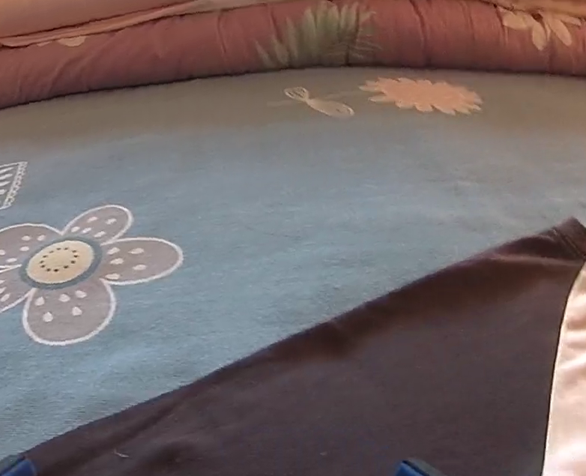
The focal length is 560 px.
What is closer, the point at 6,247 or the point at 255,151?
the point at 6,247

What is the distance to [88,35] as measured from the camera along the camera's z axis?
75.1cm

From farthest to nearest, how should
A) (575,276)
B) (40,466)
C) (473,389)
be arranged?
(575,276) > (473,389) > (40,466)

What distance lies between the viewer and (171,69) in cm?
76.1

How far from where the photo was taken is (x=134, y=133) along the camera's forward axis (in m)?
0.596

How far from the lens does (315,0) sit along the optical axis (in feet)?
2.494

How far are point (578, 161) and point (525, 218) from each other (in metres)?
0.159

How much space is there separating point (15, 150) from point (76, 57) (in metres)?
0.223

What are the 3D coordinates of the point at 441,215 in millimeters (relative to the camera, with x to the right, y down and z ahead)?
(113, -19, 417)

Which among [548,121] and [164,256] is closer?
[164,256]

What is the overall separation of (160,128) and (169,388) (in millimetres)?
393

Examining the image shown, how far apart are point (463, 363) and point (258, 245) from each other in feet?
0.554

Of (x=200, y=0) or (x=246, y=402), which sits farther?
(x=200, y=0)

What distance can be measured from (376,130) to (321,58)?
26.4 cm

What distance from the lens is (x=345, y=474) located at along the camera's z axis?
0.737 feet

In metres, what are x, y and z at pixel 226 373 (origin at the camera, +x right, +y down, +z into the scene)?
(-0.034, 0.069, 0.279)

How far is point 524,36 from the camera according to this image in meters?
0.776

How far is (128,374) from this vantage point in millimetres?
285

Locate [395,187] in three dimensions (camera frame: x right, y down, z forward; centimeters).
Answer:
(8.4, -4.3, 45.7)

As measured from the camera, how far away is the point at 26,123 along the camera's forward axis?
0.678 meters

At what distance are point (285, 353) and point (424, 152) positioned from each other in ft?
0.986

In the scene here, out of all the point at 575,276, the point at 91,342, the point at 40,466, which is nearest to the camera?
the point at 40,466

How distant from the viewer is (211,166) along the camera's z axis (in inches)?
19.94
